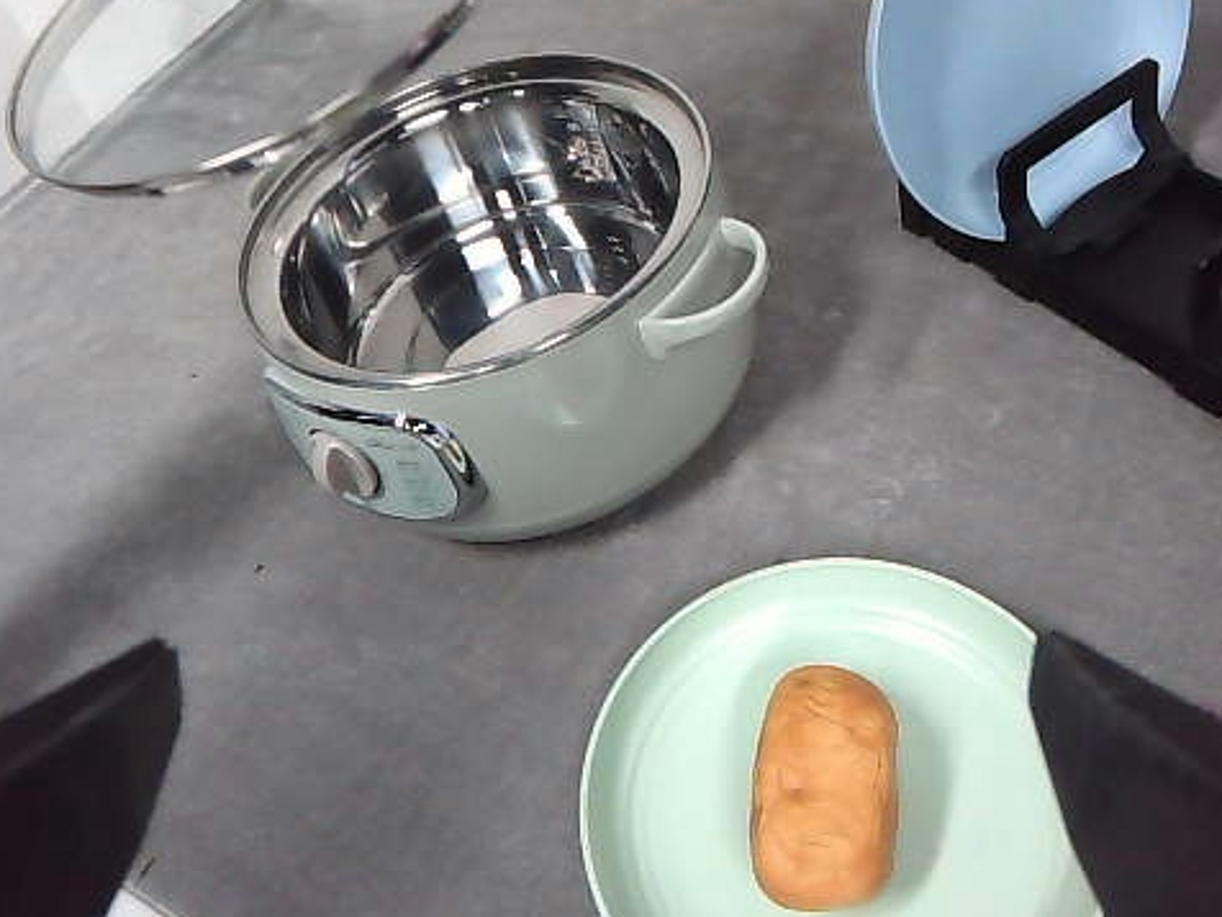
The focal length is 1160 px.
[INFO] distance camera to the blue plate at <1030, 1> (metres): 0.601
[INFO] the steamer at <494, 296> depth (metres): 0.674
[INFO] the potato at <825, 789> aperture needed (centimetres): 5.1
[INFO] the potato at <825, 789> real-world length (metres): 0.088
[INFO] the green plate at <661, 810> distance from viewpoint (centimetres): 46.8
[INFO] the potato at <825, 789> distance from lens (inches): 16.2
